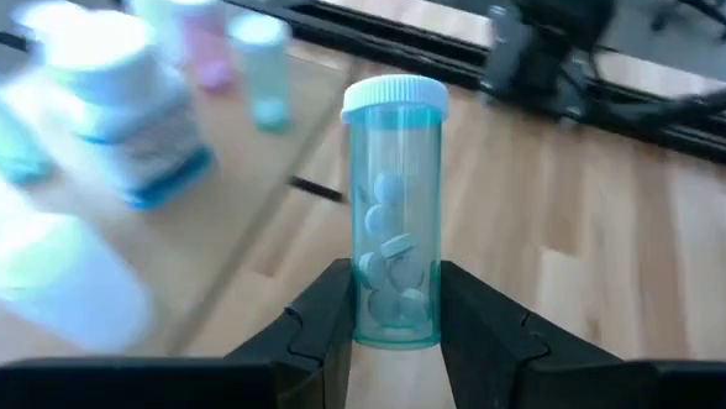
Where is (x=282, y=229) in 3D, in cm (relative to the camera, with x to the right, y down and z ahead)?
(-7.7, 2.4, 37.9)

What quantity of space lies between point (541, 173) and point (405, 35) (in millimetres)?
264

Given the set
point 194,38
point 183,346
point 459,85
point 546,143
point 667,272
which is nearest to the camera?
point 183,346

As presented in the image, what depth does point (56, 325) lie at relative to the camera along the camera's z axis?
0.143 meters

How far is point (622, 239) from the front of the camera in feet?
1.308

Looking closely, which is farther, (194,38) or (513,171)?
(513,171)

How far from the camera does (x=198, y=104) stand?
10.15 inches

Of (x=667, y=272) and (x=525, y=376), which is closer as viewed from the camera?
(x=525, y=376)

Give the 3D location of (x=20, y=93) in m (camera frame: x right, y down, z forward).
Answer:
(-0.216, -0.070, 0.252)

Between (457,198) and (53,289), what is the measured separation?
13.76 inches

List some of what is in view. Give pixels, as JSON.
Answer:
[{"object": "clear vial", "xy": [395, 220]}]

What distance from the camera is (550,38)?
445 mm

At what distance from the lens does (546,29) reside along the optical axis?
441mm

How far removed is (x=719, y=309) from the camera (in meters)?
0.360

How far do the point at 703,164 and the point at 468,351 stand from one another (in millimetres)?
551

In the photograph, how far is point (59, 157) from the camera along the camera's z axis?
22.6 centimetres

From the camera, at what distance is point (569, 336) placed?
0.065 m

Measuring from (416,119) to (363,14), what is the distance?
1.761 feet
